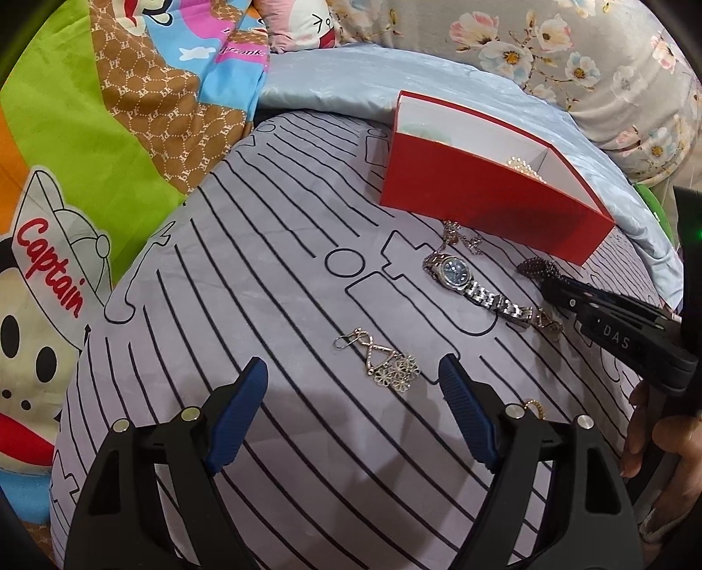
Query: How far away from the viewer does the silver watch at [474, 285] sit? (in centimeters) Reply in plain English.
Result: Roughly 17.4 cm.
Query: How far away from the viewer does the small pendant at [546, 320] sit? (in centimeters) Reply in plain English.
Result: Roughly 16.5 cm.
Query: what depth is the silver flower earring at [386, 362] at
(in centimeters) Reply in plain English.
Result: It's about 13.8 cm away.
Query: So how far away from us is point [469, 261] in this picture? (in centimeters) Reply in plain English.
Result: Its depth is about 18.9 cm.
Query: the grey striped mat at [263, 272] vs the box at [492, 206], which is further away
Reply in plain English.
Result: The box sits farther back.
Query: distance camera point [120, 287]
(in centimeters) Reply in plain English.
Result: Close to 13.8 cm.
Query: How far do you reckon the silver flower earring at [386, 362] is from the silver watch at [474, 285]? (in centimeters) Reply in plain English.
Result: Best guess: 8.6 cm.
